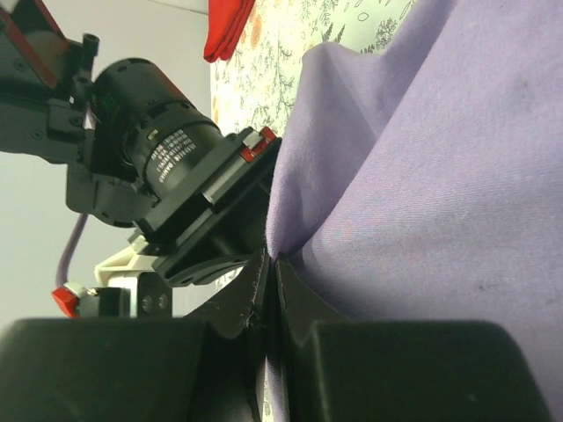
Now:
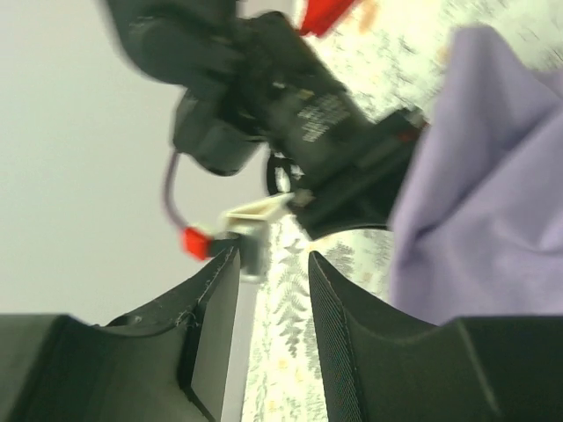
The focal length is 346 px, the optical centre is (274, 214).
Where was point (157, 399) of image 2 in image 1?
on the gripper
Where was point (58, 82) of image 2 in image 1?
out of view
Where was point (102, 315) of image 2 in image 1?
hidden
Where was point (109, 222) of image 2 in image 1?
[41, 288]
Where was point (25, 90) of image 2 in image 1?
out of view
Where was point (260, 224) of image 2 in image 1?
moved
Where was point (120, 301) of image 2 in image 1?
hidden
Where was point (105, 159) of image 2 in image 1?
[28, 224]
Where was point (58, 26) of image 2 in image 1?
out of view
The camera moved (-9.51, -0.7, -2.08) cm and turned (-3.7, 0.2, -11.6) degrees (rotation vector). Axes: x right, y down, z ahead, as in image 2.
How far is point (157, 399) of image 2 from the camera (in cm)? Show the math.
Same point in image 1: it moves with the camera, so can't triangulate
Estimated depth ≈ 5.7 cm
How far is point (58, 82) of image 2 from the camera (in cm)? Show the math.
Same point in image 1: out of view, so can't triangulate
Estimated depth ≈ 48.1 cm
